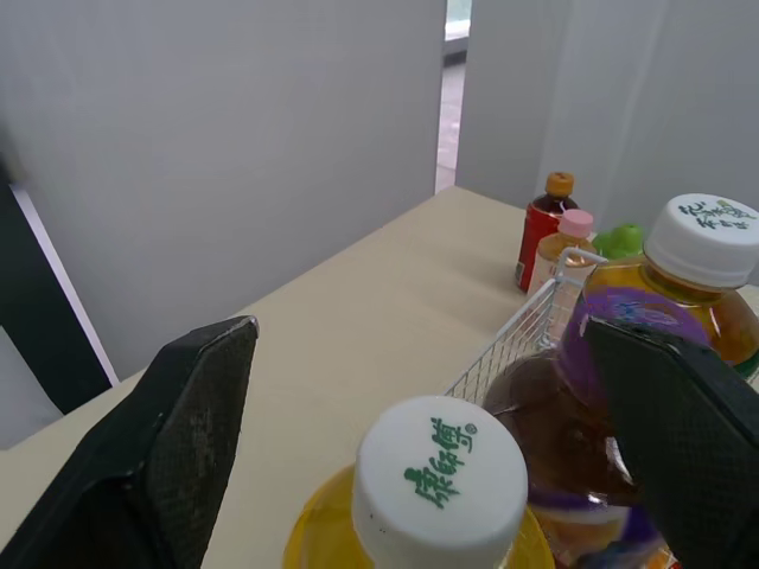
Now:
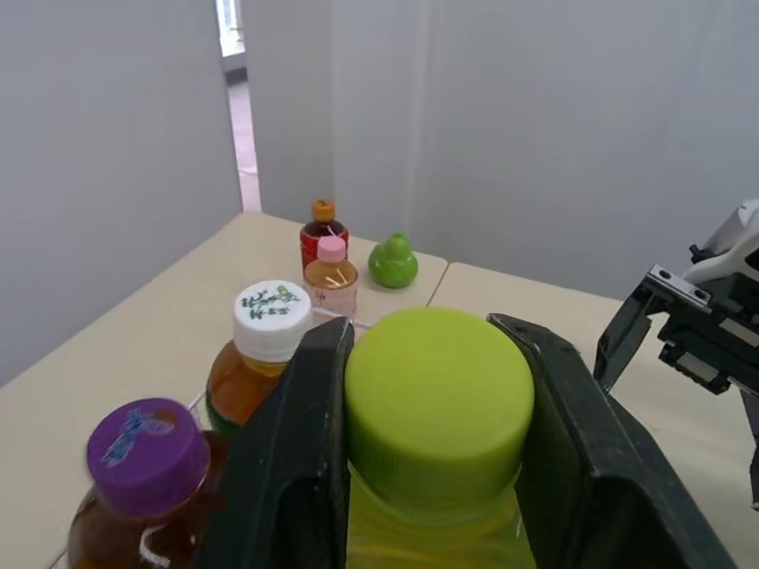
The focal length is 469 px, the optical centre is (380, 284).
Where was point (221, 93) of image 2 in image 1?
[437, 74]
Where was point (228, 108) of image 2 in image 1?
[440, 89]
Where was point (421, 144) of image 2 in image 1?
[635, 137]
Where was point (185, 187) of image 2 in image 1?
[393, 161]
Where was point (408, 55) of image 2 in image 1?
[640, 36]
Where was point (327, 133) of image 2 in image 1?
[543, 115]
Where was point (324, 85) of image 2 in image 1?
[549, 64]
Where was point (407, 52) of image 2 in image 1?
[639, 33]
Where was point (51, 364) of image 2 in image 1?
[276, 303]
